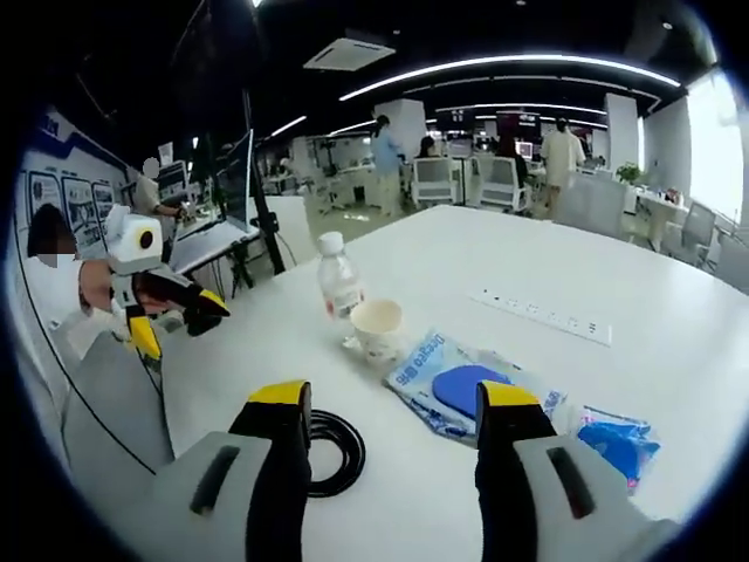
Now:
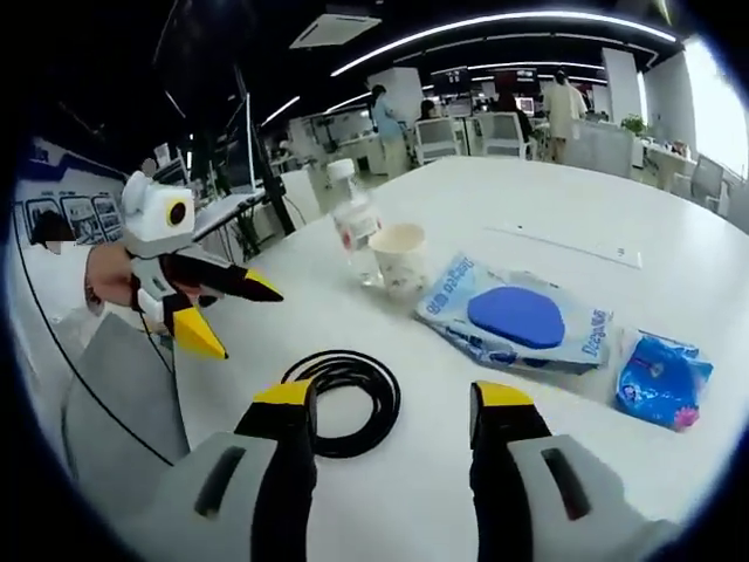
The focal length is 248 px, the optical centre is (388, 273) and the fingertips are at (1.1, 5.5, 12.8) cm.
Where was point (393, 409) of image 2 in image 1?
[359, 463]
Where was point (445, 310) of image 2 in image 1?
[413, 382]
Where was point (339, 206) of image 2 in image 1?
[327, 274]
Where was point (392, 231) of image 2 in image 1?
[373, 308]
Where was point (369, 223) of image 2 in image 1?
[353, 295]
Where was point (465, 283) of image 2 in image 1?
[434, 359]
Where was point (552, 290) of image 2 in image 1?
[515, 372]
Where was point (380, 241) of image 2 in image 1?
[361, 318]
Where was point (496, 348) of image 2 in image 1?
[452, 422]
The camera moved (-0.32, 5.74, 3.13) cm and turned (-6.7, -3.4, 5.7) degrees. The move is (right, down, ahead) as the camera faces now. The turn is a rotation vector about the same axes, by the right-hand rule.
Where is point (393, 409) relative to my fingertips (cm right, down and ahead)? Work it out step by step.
Match in image 1: (359, 463)
Lens distortion: too large to triangulate
Depth ≈ 18.7 cm
Right of the camera ≈ 0.4 cm
Down from the camera ≈ 11.5 cm
From the fingertips = (right, down, depth) - fingertips = (0.4, 11.5, 18.7) - (1.1, 5.5, 12.8) = (-0.7, 6.0, 5.9) cm
Would closing now pinch that exact spot? no
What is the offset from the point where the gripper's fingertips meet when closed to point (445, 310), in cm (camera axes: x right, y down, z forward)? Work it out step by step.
Match in image 1: (413, 382)
Lens distortion: too large to triangulate
Depth ≈ 27.3 cm
Right of the camera ≈ 6.5 cm
Down from the camera ≈ 4.3 cm
From the fingertips = (right, down, depth) - fingertips = (6.5, 4.3, 27.3) - (1.1, 5.5, 12.8) = (5.4, -1.2, 14.5) cm
Would closing now pinch that exact spot? no
